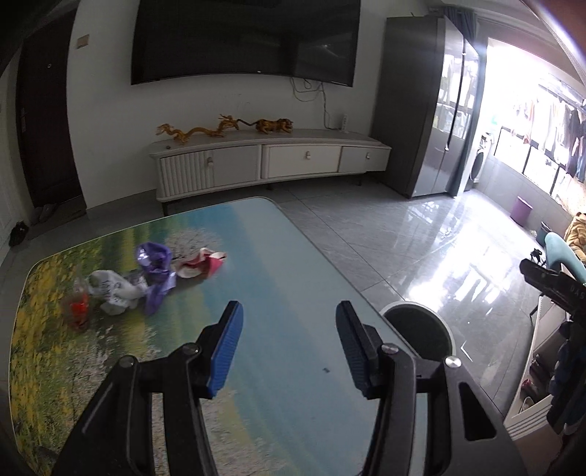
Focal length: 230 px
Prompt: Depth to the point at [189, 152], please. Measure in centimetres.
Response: 102.8 centimeters

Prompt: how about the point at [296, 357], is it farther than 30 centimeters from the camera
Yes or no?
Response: no

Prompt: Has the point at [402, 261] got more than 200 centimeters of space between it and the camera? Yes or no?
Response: no

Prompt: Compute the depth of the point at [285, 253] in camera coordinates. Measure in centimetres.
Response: 34.3 centimeters

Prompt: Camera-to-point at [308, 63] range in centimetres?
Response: 118.5 centimeters

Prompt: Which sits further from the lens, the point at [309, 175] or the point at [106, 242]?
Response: the point at [309, 175]

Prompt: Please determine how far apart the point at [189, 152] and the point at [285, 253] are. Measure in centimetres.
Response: 100.0 centimeters

